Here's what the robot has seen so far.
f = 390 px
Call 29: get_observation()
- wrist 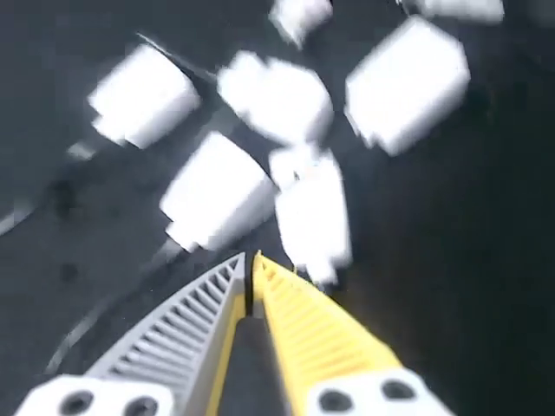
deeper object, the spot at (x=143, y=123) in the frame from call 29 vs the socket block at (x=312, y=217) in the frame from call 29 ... The spot at (x=143, y=123) in the frame from call 29
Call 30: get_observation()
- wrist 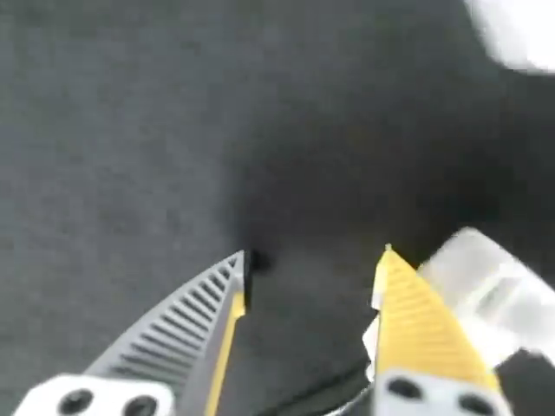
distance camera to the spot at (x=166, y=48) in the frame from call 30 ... 98 millimetres
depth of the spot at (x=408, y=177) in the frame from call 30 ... 112 millimetres
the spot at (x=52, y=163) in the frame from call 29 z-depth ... 257 millimetres
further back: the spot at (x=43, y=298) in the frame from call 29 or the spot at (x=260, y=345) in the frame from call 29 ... The spot at (x=43, y=298) in the frame from call 29
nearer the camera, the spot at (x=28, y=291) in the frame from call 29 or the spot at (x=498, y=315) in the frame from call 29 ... The spot at (x=498, y=315) in the frame from call 29
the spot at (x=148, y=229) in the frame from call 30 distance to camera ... 120 millimetres
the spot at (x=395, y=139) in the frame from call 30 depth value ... 108 millimetres
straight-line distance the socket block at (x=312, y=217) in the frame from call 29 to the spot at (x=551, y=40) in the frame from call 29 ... 151 millimetres
